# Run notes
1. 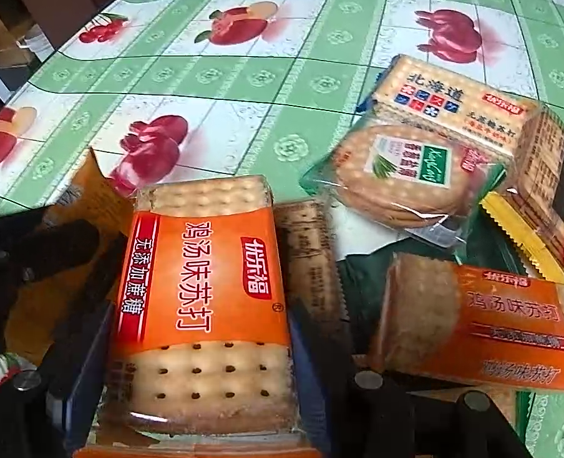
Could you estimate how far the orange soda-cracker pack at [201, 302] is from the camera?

11.4 cm

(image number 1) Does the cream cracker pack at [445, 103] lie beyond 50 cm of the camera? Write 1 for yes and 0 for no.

0

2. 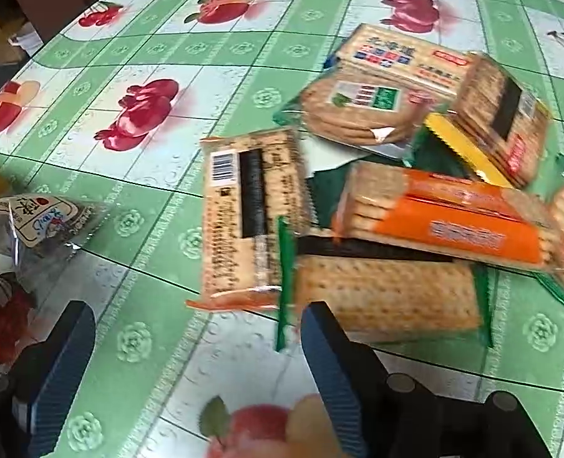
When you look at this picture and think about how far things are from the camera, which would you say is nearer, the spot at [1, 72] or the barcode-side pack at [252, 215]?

the barcode-side pack at [252, 215]

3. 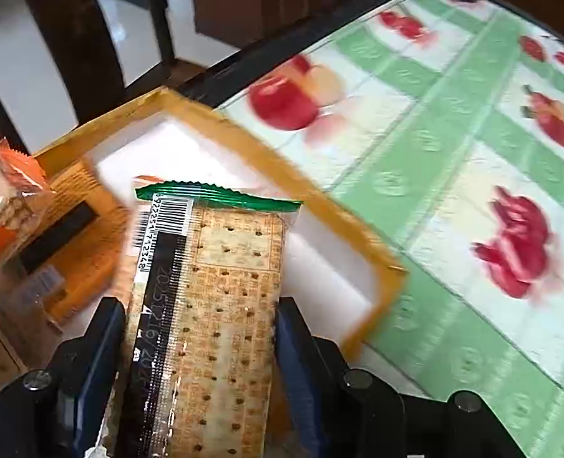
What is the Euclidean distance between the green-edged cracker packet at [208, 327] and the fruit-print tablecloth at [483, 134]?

27.9 cm

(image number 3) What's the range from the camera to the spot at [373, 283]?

18.7 cm

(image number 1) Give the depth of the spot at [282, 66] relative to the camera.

29.1 cm

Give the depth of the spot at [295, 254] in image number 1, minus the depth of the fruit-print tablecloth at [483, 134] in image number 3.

-10.1 cm

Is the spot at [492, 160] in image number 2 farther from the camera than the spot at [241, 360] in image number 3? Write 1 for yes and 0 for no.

1

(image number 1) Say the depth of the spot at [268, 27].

32.9 cm

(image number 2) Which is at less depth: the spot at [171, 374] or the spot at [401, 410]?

the spot at [401, 410]

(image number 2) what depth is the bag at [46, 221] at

20.2 cm

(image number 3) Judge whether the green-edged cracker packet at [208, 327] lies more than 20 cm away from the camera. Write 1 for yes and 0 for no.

0

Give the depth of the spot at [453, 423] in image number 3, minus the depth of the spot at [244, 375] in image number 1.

-3.0 cm

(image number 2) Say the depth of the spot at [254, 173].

21.5 cm

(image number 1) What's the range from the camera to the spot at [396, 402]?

7.5 cm

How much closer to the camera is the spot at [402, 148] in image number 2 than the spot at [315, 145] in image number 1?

3.8 cm

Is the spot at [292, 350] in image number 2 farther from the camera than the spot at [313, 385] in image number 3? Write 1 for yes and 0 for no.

1

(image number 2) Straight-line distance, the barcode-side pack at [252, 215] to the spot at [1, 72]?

240.5 cm

